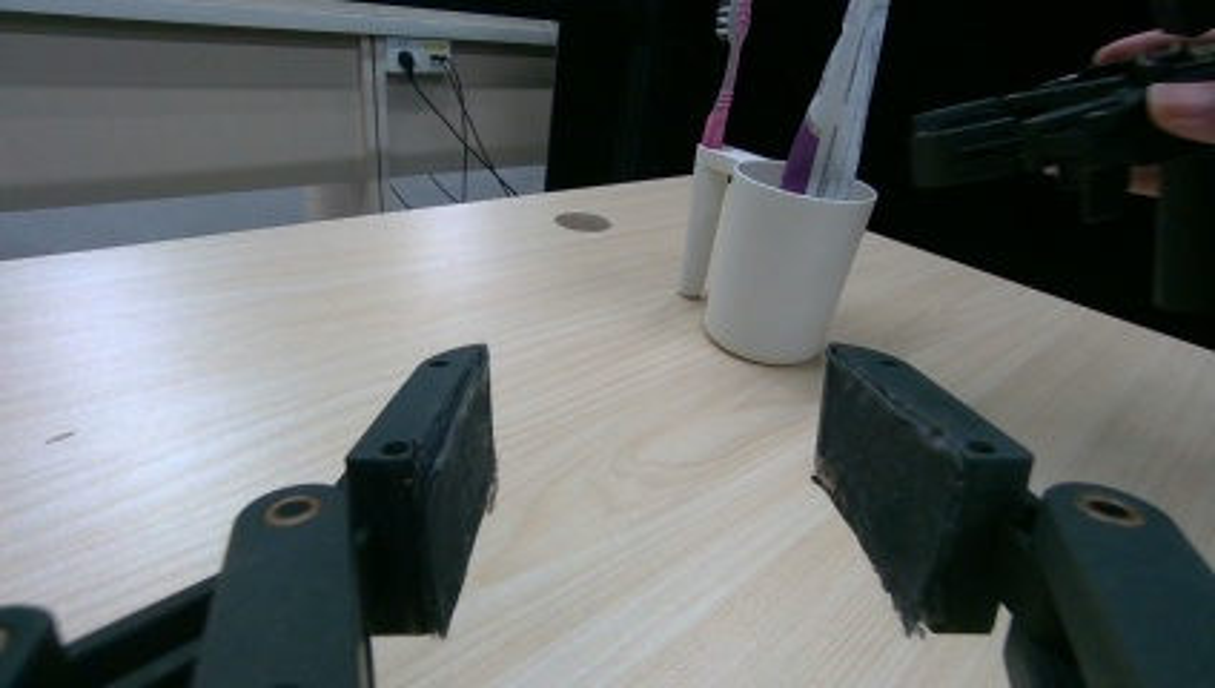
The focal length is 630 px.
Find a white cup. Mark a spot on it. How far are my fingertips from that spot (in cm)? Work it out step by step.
Where the fingertips would meet: pixel (660, 385), depth ~ 11.4 cm
White cup: pixel (786, 242), depth ~ 30.7 cm
Ahead = object depth - fingertip depth = 30.7 - 11.4 = 19.3 cm
Right of the fingertips ~ 7.9 cm
Down from the fingertips ~ -5.8 cm
Total distance = sqrt(ahead**2 + right**2 + down**2) = sqrt(19.3**2 + 7.9**2 + (-5.8)**2) = 21.6 cm
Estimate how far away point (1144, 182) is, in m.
0.28
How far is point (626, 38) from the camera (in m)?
1.32
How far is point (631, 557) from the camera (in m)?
0.22
